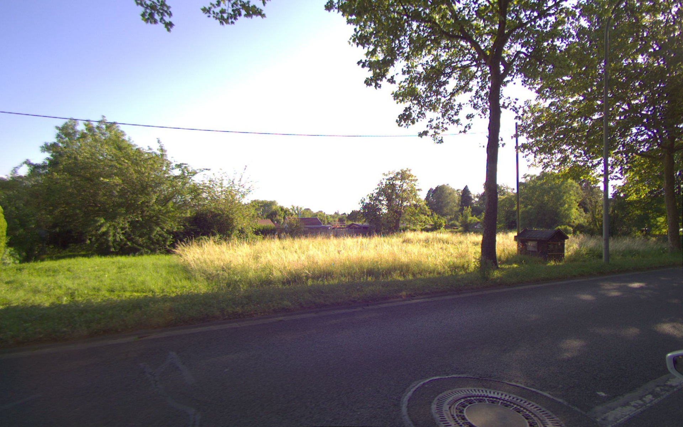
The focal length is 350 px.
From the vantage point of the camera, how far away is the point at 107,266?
16.0 m

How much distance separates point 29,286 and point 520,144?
82.5 feet

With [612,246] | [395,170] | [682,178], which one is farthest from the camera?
[395,170]

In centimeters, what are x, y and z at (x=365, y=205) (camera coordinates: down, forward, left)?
(-162, 5538, -331)

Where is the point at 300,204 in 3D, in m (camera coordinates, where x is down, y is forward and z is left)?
(-2.25, 69.92, 8.73)

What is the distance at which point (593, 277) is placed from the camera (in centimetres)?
929

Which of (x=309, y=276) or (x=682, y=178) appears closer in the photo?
(x=309, y=276)

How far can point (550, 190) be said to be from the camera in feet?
238

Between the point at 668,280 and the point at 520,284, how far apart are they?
4552 millimetres

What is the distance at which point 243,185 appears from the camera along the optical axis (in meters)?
33.4

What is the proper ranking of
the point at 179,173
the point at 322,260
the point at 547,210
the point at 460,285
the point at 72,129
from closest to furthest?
the point at 460,285 → the point at 322,260 → the point at 179,173 → the point at 72,129 → the point at 547,210

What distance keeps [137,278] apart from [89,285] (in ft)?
5.02

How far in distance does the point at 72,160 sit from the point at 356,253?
72.9 feet

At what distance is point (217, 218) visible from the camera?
30.9 m

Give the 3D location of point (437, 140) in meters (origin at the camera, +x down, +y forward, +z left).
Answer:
(-2.95, 14.16, -3.76)

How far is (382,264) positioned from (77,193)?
22.0 meters

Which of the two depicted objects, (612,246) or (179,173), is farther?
(612,246)

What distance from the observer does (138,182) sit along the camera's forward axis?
26.1 m

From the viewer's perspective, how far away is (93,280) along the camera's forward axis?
13.0 metres

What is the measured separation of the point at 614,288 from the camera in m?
7.93

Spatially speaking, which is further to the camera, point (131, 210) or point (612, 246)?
point (612, 246)

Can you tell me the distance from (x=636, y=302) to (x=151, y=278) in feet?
49.2

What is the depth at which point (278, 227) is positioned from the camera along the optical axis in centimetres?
4582
